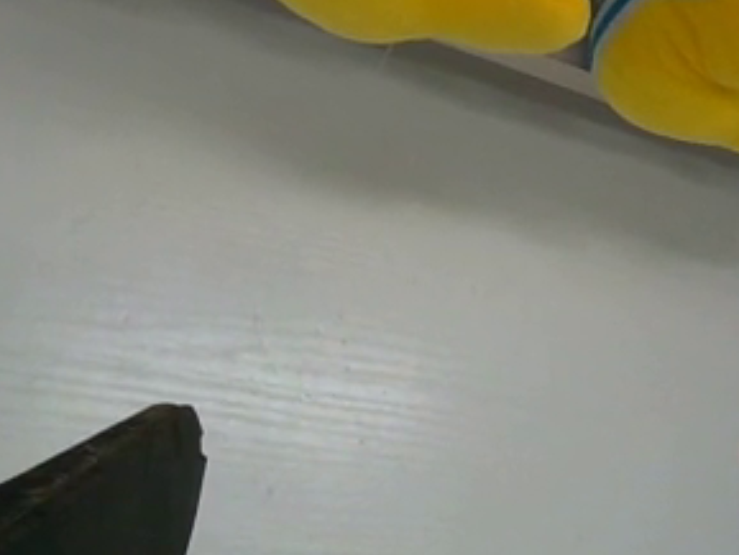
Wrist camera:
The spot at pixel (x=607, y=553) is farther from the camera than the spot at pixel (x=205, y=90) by 2.1 inches.
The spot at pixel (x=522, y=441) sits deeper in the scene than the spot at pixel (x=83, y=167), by 2.7 inches.
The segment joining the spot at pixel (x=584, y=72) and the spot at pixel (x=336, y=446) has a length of 6.1 inches.
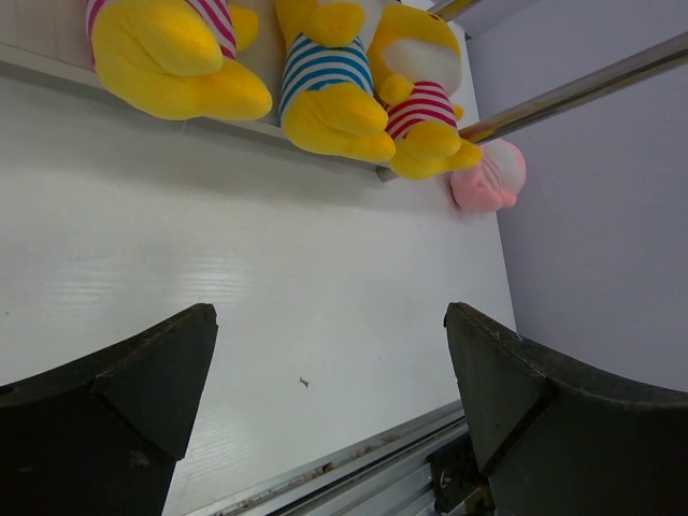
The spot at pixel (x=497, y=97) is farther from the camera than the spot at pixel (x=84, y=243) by 23.5 inches.
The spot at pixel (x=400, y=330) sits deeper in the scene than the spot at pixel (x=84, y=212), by 9.2 inches.
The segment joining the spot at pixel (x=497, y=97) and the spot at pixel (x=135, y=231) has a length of 31.7 inches.
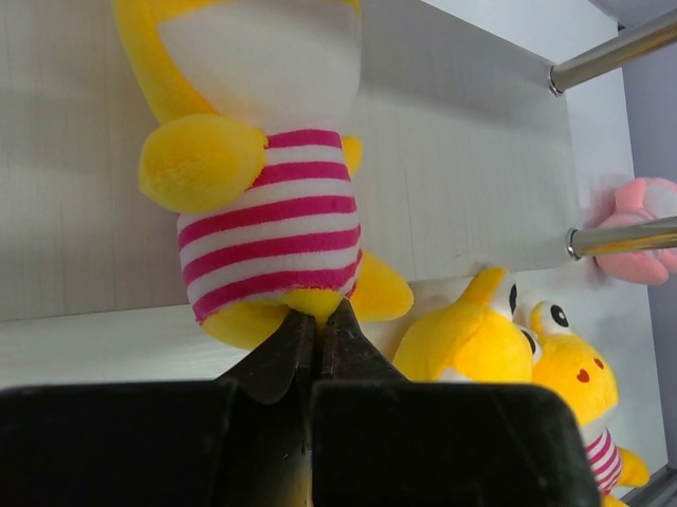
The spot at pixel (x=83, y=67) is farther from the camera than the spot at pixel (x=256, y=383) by 3.6 inches.
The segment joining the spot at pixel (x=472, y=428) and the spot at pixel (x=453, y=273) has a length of 10.1 inches.
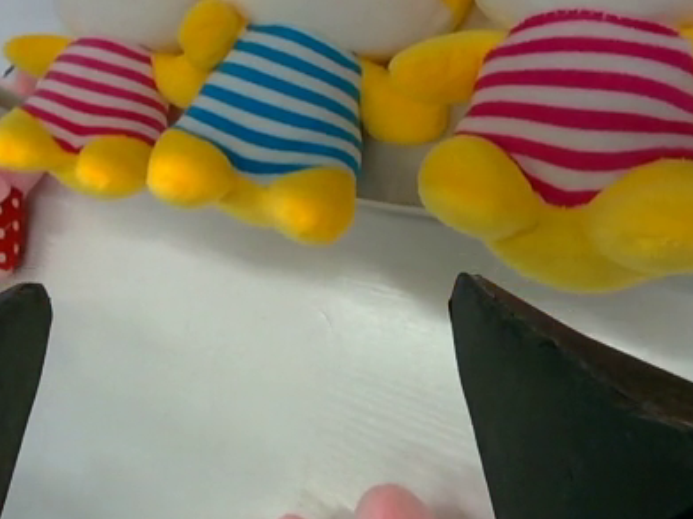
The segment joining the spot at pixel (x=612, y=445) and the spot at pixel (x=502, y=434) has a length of 1.6 inches.
